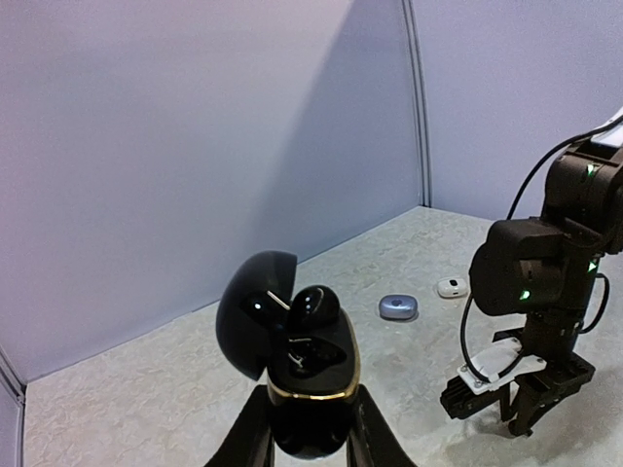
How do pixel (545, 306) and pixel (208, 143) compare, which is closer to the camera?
Pixel (545, 306).
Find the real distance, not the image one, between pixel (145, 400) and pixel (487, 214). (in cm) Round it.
About 96 cm.
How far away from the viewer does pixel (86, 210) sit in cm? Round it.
About 47 cm.
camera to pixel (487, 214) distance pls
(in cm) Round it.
About 89 cm.
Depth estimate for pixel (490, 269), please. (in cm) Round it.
About 22 cm.
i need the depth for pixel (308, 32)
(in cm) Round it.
About 66 cm.
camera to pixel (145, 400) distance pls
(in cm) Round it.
About 39 cm.
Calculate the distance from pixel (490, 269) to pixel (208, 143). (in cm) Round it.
About 52 cm.
